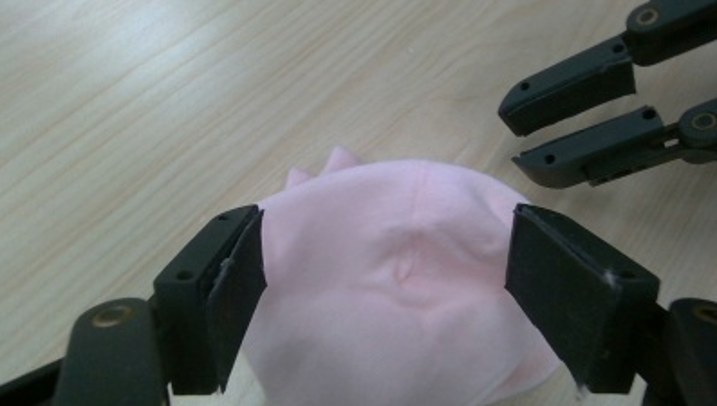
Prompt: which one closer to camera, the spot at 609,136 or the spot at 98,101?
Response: The spot at 609,136.

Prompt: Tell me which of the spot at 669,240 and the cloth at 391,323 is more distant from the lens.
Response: The spot at 669,240.

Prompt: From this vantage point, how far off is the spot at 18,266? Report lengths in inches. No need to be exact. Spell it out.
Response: Six inches.

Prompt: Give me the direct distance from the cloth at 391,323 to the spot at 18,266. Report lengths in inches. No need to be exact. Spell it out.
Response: Six inches.

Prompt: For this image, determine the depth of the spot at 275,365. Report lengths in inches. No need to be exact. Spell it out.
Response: Four inches.

